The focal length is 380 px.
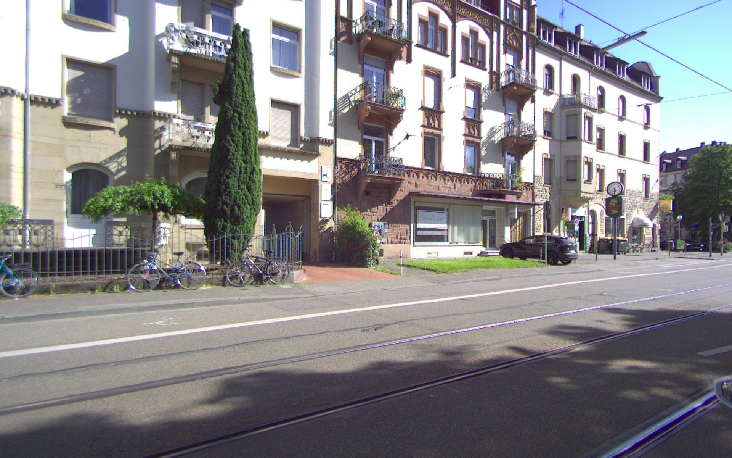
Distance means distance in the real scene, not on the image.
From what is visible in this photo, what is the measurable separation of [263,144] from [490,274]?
35.8 feet

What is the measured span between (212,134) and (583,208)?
30.2 meters

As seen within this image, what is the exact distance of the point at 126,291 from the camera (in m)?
8.70

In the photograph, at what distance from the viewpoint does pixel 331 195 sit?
61.7ft

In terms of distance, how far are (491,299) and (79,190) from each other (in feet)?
49.1

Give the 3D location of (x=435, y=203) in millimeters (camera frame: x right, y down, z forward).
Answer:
(4211, -1692, 23538)

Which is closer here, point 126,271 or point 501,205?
point 126,271

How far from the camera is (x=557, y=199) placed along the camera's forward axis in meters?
29.4

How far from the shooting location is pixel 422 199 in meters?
22.0

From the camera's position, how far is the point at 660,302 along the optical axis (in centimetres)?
855

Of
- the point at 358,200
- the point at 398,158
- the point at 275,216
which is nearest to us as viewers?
the point at 358,200

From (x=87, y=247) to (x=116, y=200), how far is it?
3.11 meters

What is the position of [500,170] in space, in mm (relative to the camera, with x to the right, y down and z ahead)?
(9008, -4054, 25772)

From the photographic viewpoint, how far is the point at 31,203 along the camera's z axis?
42.1 feet

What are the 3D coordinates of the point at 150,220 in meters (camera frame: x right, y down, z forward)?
(-6.81, -0.35, 11.70)

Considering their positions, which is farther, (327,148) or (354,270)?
(327,148)

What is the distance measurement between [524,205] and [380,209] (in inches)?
499

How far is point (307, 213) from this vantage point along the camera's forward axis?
62.1 feet

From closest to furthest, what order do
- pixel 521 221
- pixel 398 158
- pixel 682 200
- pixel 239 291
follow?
pixel 239 291 → pixel 398 158 → pixel 521 221 → pixel 682 200

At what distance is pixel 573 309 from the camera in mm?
7512

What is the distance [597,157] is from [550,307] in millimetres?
30662

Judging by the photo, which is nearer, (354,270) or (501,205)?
(354,270)

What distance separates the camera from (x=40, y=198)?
13.0 m
